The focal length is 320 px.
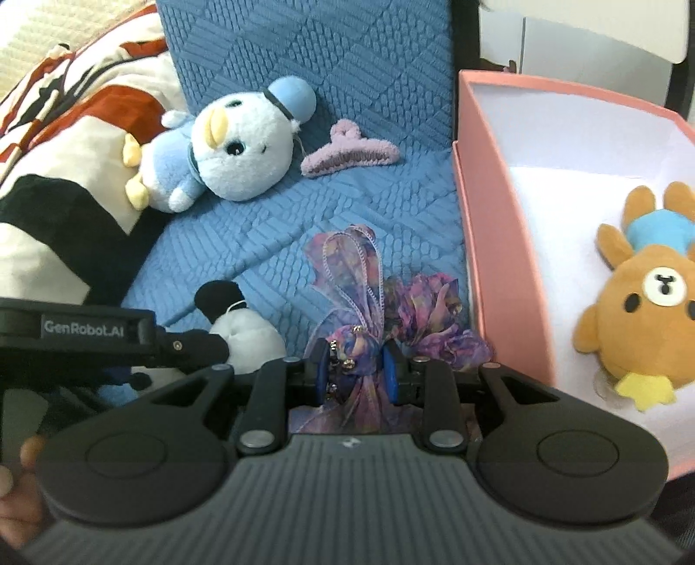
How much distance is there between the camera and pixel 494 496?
0.134 feet

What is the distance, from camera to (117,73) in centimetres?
36.0

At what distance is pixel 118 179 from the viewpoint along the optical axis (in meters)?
0.311

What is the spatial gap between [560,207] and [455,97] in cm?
16.5

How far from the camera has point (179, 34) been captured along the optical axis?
0.925 feet

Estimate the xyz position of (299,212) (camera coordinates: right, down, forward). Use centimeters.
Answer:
(-5.6, -6.6, 33.8)

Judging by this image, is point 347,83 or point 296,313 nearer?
point 296,313

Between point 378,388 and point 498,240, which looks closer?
point 378,388

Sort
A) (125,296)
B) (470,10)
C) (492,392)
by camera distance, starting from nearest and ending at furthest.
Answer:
1. (492,392)
2. (470,10)
3. (125,296)

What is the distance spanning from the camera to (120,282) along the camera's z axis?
312 mm

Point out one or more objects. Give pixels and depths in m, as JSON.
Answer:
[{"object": "blue cushion", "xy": [269, 235], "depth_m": 0.325}, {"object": "purple ribbon bow", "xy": [360, 304], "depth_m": 0.140}, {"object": "pink box", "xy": [498, 279], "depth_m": 0.171}]

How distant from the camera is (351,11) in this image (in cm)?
25.9

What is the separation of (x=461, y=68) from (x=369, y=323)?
0.292 meters

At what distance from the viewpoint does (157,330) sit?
13.4 centimetres

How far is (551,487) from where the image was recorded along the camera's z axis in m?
0.039

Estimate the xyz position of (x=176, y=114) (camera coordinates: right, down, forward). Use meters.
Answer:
(-0.220, -0.200, 0.328)

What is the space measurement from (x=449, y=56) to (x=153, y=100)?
15.91 inches

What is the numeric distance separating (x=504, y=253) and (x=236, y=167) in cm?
27.7
